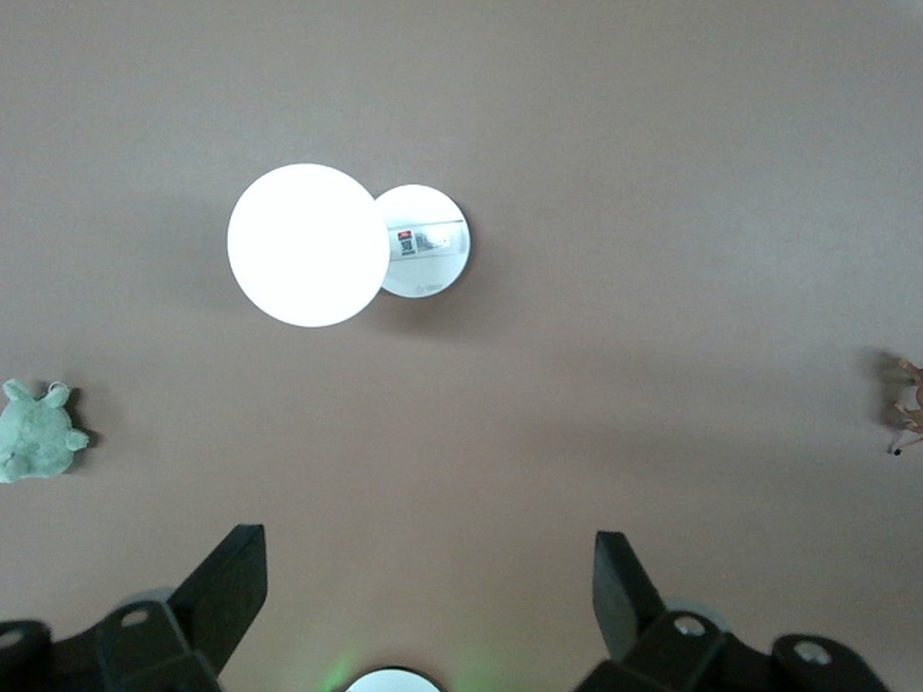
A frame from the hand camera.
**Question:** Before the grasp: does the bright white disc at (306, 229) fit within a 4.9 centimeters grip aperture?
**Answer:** no

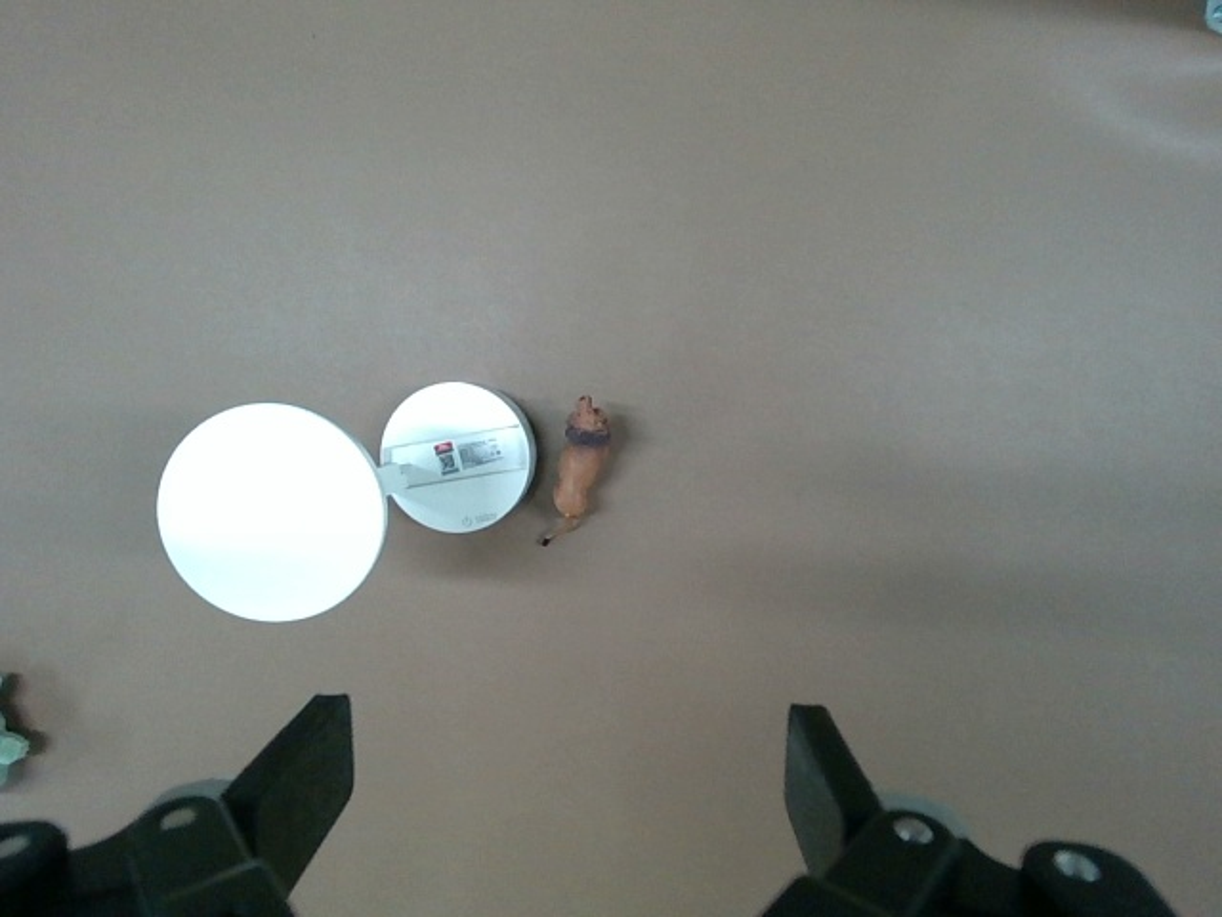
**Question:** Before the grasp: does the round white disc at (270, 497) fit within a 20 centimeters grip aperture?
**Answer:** yes

